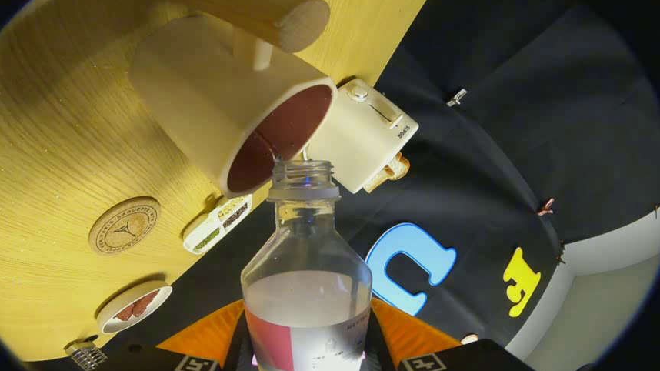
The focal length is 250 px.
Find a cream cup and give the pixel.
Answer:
(213, 99)

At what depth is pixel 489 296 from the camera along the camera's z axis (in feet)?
2.573

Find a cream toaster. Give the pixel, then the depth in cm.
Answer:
[365,133], 40.6 cm

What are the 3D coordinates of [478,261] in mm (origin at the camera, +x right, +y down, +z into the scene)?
(588, 330, 822)

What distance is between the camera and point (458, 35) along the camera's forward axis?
0.729 m

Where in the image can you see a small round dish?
[135, 306]

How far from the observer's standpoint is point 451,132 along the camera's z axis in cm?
101.5

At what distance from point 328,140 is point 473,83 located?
0.831 metres

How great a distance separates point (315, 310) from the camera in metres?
0.086

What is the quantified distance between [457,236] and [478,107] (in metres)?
0.649

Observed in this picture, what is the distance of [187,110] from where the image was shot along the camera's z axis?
0.266 ft

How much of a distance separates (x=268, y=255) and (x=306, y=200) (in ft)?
0.103

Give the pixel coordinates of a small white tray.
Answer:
(218, 223)

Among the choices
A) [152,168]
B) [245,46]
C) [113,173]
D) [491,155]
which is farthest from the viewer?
[491,155]

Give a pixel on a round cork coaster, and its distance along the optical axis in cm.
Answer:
(124,225), 16.8 cm

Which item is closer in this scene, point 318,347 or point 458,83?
point 318,347

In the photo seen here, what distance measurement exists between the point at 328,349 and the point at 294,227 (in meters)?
0.064

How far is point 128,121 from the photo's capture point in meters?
0.121

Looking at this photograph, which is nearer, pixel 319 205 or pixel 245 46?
pixel 245 46

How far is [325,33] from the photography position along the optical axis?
241 mm

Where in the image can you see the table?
[45, 115]

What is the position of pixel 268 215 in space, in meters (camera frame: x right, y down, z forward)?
(-0.174, 0.096, 0.699)

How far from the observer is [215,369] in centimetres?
5.6
